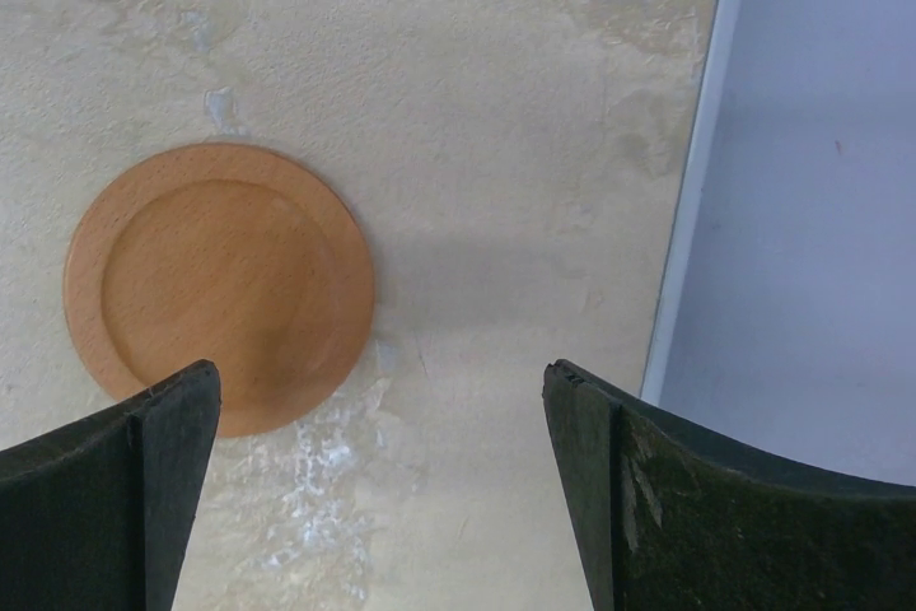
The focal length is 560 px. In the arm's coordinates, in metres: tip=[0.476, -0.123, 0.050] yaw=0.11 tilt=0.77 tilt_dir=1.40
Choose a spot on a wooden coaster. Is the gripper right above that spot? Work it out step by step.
Wooden coaster: pixel (220, 266)
Spot straight below the gripper: (357, 346)
Error right in the image ≈ -0.041 m
Error up in the image ≈ 0.027 m
Image right, in the arm's axes = (cos(yaw), sin(yaw)) = (cos(0.11), sin(0.11)) = (0.994, 0.110)
Image up, in the arm's axes = (-sin(yaw), cos(yaw)) = (-0.110, 0.994)
Move = error right × image right + error up × image up = -0.041 × (0.994, 0.110) + 0.027 × (-0.110, 0.994) = (-0.044, 0.022) m
Target = tip + move = (0.476, -0.123) + (-0.044, 0.022) = (0.432, -0.101) m
Length of the move = √((-0.044)² + 0.022²) = 0.049 m
Lined up (within 0.02 m)? 0.049 ≥ 0.02, so no
